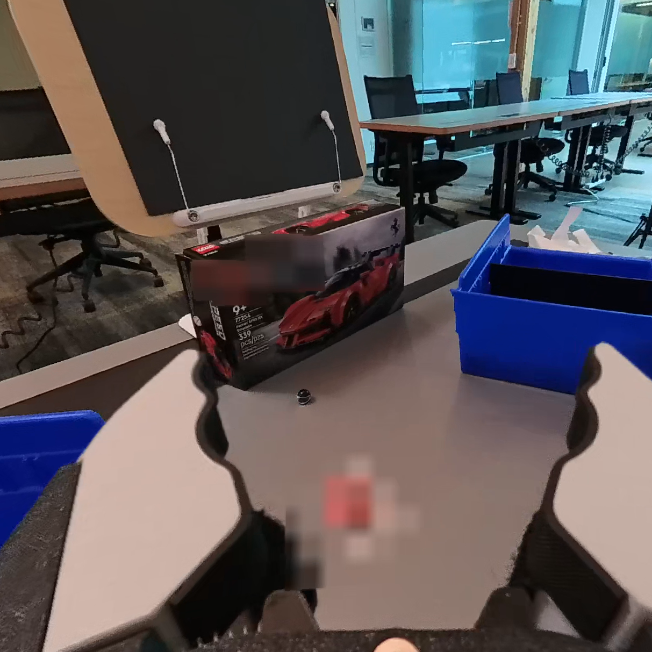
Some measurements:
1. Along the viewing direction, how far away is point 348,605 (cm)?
25.4 cm.
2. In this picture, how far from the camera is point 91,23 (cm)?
About 46.1 cm.
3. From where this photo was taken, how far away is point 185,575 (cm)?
Somewhere near 6.5 cm.
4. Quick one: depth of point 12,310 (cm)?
It's about 266.7 cm away.
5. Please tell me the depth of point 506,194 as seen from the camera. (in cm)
Roughly 348.2 cm from the viewpoint.
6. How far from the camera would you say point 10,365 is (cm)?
It's 209.7 cm away.
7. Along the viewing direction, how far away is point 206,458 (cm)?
The camera is 8.6 cm from point 206,458.
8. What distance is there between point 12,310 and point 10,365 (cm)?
That's roughly 70.1 cm.
